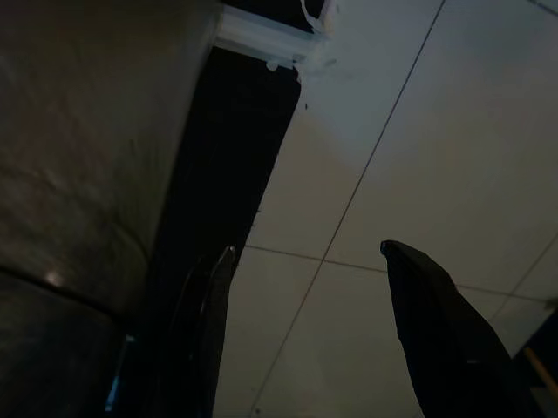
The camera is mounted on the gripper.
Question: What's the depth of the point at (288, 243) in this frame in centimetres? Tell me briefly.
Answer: 73.0 cm from the camera.

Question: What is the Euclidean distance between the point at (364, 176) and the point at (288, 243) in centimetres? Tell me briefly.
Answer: Close to 20.4 cm.

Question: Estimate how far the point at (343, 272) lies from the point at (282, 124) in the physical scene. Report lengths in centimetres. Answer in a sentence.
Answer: My estimate is 36.0 cm.

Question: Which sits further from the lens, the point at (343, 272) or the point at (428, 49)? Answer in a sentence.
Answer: It's the point at (343, 272).

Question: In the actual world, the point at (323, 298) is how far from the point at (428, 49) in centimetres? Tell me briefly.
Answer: 54.3 cm

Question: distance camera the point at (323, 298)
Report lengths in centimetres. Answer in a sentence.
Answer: That's 80.4 cm.

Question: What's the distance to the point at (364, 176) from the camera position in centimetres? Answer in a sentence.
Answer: It's roughly 69.6 cm from the lens.

